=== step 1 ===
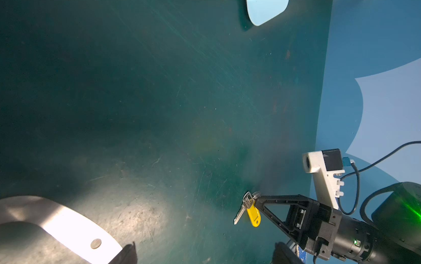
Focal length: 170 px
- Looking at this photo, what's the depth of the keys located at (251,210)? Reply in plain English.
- The camera is 271 millimetres from the keys located at (251,210).
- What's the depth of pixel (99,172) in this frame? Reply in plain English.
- Estimated at 117 millimetres.
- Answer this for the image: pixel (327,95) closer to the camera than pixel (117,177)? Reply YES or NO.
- NO
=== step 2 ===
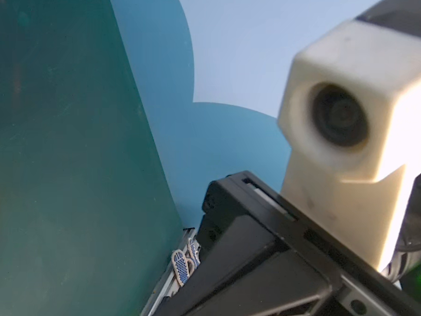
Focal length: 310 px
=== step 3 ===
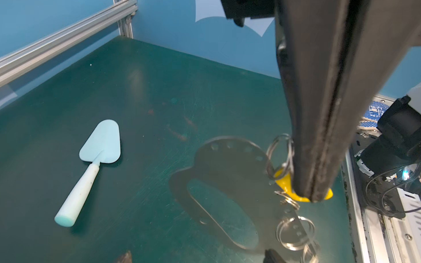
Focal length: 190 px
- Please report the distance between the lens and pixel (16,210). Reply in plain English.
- 259 millimetres, roughly.
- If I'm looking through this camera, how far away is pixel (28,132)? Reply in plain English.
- 355 millimetres.
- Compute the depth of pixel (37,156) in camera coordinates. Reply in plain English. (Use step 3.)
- Roughly 323 millimetres.
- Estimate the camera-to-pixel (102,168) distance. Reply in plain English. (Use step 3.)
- Somewhere near 328 millimetres.
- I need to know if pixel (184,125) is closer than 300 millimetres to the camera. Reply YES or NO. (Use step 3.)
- NO
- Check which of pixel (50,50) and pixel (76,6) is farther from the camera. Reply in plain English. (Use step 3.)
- My answer is pixel (76,6).
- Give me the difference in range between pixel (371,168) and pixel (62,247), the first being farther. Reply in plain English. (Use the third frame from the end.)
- 415 millimetres, approximately.
